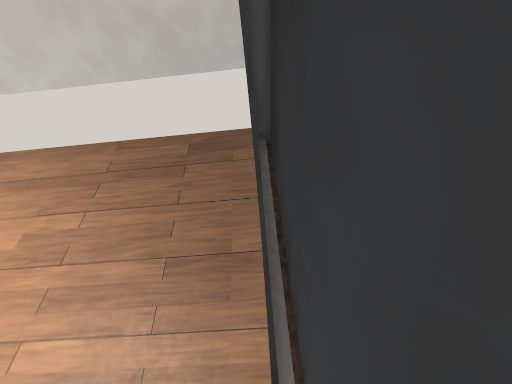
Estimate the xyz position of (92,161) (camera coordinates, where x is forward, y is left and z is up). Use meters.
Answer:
(2.072, 1.885, 0.352)

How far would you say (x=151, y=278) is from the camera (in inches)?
53.10

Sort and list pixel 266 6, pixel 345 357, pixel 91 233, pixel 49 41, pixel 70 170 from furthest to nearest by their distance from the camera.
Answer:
pixel 49 41
pixel 70 170
pixel 91 233
pixel 266 6
pixel 345 357

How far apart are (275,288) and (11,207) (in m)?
2.705

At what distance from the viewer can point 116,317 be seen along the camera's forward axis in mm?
1232

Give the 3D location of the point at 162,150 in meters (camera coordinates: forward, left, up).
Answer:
(2.080, 1.082, 0.480)

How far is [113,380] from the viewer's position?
106.3 centimetres

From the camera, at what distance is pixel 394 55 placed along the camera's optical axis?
0.574ft

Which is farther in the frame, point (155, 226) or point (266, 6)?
point (155, 226)

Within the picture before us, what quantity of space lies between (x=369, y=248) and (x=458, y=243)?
0.122 meters

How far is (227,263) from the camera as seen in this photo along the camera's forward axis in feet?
4.475

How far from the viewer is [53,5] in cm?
226.9

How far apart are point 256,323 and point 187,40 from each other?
11.654 feet

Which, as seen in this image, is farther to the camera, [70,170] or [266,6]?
[70,170]

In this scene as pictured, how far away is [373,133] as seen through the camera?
0.217 meters

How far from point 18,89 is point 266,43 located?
4.585 metres

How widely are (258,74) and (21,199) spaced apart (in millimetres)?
2669

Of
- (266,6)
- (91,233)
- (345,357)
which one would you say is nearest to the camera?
(345,357)

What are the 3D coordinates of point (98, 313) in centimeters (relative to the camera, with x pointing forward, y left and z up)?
(125.3, 109.9, -84.8)

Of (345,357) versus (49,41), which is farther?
(49,41)

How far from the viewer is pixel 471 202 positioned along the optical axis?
0.121 metres

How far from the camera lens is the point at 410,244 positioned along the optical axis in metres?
0.175

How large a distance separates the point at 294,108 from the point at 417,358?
0.656 meters
